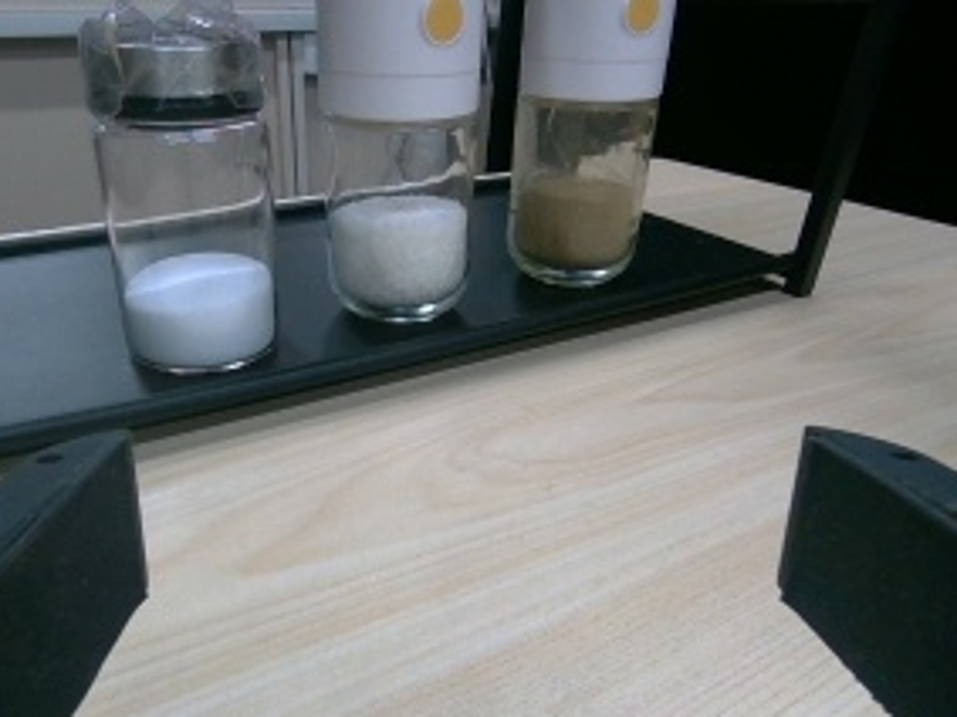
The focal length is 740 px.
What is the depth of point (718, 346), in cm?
31.3
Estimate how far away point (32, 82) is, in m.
1.387
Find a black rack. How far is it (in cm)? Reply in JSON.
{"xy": [21, 380], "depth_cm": 25.9}
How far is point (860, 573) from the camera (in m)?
0.081
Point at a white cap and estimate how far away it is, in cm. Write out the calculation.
Position in the image: (593, 42)
Endpoints: (522, 50), (667, 50)
Span in pixels = 667 - 522 = 145 px
Physical span ≈ 5.7 cm
Depth = focal length * physical span / span in pixels = 740 * 5.7 / 145 = 29.1 cm
